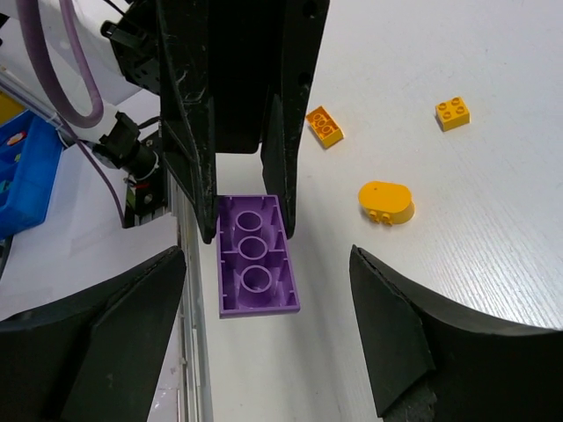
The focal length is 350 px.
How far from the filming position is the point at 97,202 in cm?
73.0

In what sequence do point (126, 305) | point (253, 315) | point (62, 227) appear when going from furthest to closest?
1. point (62, 227)
2. point (253, 315)
3. point (126, 305)

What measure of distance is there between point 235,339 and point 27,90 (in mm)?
446

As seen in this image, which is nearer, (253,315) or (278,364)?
(253,315)

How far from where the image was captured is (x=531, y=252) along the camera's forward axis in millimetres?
343

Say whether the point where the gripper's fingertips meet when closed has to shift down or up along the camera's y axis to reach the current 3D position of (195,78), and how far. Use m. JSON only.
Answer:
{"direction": "up", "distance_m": 0.081}

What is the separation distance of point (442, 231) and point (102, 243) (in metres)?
0.59

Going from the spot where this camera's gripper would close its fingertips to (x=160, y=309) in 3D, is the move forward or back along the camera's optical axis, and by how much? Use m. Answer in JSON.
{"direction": "back", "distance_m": 0.029}

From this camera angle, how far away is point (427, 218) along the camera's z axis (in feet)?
1.33

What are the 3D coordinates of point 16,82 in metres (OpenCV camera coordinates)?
(-0.354, -0.179, 0.454)

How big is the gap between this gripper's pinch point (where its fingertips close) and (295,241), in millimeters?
324

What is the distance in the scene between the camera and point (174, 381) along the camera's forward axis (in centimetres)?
45.3

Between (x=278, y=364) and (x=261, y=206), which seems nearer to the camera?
(x=261, y=206)

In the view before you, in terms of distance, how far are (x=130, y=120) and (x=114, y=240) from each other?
22.4 centimetres

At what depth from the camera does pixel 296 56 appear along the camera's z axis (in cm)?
17.2

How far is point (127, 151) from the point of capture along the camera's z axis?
59.4 centimetres

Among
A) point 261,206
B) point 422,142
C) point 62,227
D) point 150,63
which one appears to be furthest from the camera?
point 62,227

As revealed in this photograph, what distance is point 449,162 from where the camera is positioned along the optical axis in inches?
16.71

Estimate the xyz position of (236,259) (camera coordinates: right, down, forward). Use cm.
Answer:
(-2.0, 2.0, 15.5)

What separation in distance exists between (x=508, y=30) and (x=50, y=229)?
933mm

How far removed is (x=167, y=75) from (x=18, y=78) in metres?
0.40

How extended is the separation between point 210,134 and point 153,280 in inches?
3.18

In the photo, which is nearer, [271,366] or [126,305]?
[126,305]

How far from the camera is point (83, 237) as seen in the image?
2.282ft

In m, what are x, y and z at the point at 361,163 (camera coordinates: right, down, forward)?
(0.112, -0.074, 0.482)

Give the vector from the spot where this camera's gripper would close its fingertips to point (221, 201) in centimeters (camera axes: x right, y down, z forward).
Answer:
(-2.4, -2.4, 2.2)

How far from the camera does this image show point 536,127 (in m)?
0.40
